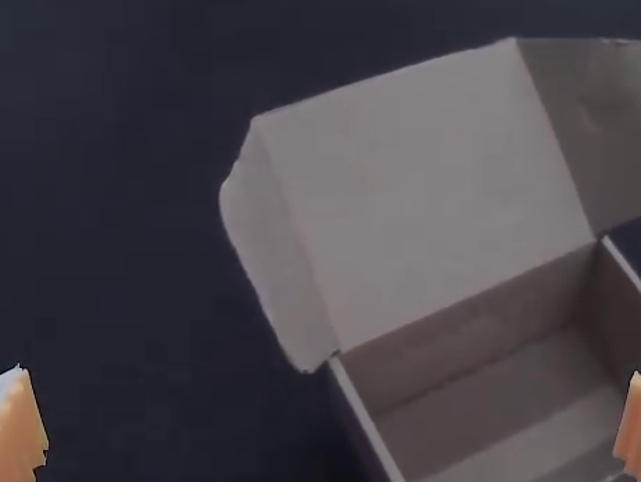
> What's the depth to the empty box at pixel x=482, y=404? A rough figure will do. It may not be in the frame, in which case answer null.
45 cm
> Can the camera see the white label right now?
No
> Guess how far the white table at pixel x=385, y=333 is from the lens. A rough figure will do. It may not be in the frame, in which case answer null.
null
